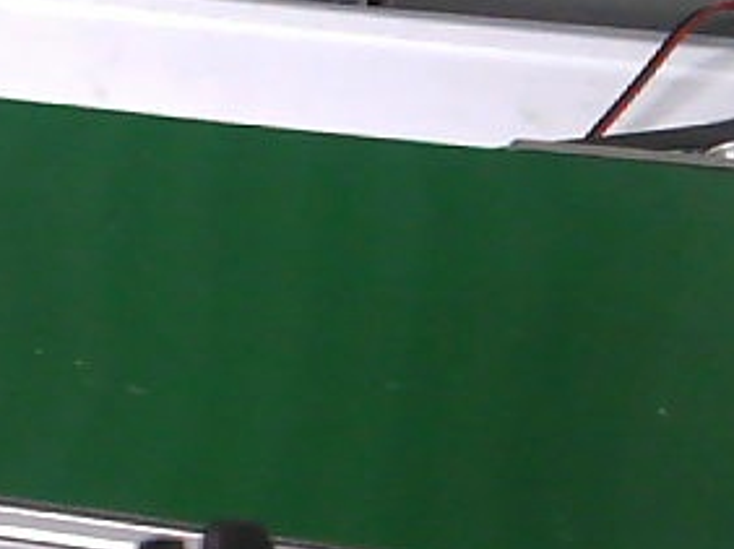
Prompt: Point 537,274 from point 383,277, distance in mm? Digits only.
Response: 41

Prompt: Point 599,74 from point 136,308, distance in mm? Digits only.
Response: 254

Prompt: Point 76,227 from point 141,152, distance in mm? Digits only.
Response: 36

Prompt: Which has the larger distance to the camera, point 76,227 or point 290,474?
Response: point 76,227

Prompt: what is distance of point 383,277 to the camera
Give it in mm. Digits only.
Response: 345

